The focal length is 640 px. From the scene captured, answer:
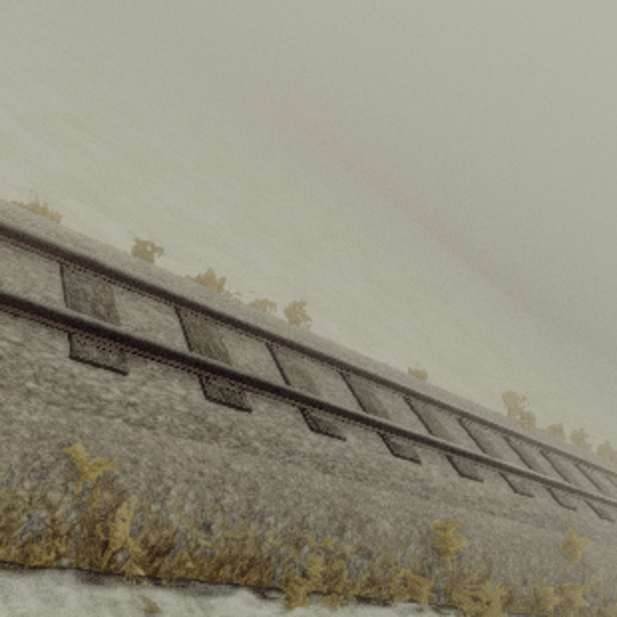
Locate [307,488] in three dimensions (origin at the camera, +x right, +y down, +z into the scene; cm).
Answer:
(2, 198, 686)

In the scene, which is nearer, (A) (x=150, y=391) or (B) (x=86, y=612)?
(B) (x=86, y=612)

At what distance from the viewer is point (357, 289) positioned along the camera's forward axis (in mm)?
21584

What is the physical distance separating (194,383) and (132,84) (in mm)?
26478

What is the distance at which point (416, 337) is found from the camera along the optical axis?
20.4 m

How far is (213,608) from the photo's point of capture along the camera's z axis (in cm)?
575

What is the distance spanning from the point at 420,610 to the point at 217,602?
8.72 ft

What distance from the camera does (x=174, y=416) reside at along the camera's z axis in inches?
258

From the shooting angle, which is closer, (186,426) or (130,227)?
(186,426)

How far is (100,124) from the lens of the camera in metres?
21.3

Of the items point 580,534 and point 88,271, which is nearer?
point 88,271

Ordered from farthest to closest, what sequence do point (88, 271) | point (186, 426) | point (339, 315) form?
point (339, 315) → point (88, 271) → point (186, 426)

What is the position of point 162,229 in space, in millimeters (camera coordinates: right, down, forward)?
(-3275, -1745, 15849)

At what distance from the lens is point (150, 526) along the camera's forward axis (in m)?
5.51

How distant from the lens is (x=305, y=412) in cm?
800

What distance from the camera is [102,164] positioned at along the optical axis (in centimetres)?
1774

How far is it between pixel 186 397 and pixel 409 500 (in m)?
3.15

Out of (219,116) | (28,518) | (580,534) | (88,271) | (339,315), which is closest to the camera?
(28,518)
